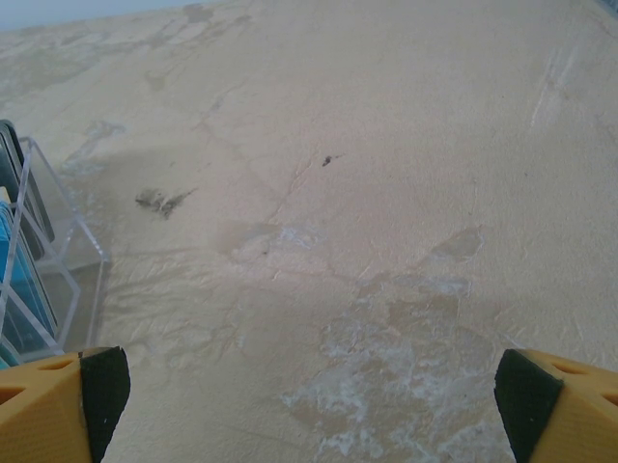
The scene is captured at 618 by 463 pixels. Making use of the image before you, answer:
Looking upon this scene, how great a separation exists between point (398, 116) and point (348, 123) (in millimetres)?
32

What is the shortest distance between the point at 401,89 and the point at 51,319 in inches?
9.32

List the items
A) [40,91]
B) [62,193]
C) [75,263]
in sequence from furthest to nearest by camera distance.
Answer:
[40,91] → [62,193] → [75,263]

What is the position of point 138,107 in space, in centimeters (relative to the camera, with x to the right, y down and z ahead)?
(-12.5, -9.0, 28.0)

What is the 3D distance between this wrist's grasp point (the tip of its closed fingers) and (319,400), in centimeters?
5.9

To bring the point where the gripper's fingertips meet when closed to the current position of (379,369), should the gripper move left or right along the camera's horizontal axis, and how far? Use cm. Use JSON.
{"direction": "right", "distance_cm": 2.8}

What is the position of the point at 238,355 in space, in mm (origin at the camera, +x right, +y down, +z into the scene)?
(-28, 53, 158)

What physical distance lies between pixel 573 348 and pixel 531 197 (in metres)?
0.08

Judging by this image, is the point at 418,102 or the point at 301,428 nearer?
the point at 301,428

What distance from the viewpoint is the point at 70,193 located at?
0.759 ft

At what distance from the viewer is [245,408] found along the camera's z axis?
0.477 feet

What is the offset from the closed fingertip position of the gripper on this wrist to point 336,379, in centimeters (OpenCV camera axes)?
(1.1, 2.5, 5.4)

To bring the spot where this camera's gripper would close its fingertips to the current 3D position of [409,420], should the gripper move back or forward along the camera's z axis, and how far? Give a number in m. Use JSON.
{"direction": "forward", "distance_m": 0.043}

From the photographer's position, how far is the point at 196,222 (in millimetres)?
205

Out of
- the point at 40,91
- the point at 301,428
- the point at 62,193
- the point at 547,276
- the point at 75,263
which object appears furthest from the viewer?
the point at 40,91

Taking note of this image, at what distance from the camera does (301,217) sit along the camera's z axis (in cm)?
19.9

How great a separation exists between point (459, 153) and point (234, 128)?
0.14 m

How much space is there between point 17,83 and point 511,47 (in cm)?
39.9

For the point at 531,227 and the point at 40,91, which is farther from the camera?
the point at 40,91

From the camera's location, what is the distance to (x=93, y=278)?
0.624ft

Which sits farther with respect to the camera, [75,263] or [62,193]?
[62,193]

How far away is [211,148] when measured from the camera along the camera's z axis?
24.2cm

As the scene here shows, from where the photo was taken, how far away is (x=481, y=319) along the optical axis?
0.510 feet

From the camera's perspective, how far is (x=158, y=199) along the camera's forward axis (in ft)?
0.72

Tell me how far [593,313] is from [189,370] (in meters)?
0.17

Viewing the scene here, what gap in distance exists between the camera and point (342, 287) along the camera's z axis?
6.76 inches

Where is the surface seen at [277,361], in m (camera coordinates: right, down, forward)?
(-0.012, 0.054, 0.155)
